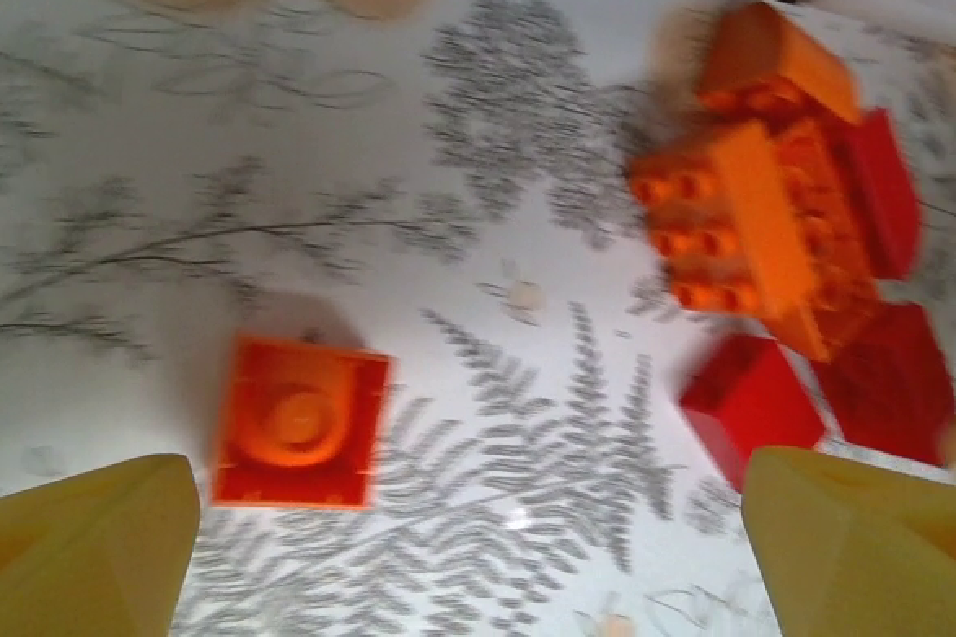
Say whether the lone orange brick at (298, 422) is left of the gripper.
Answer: yes
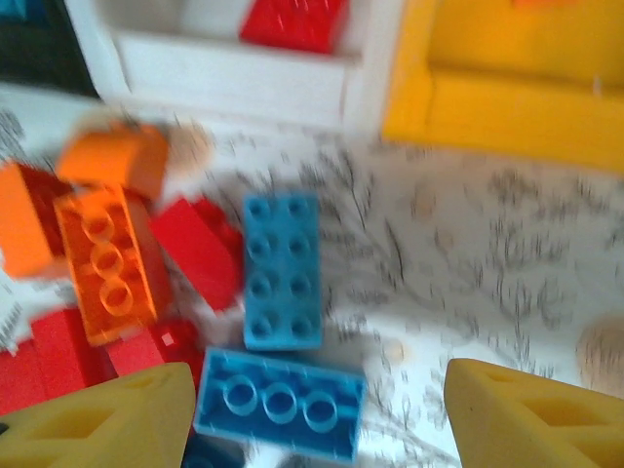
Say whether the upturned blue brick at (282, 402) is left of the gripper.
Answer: yes
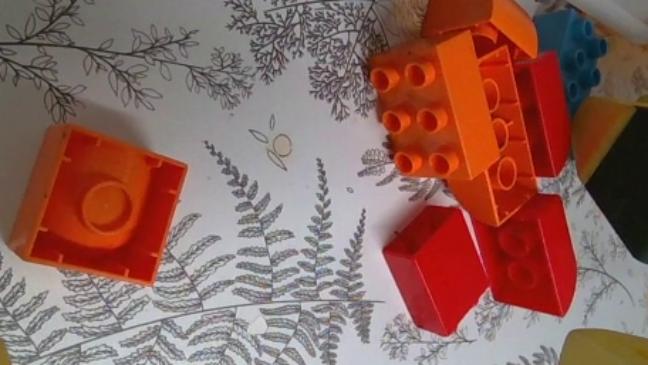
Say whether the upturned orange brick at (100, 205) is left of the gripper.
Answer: yes
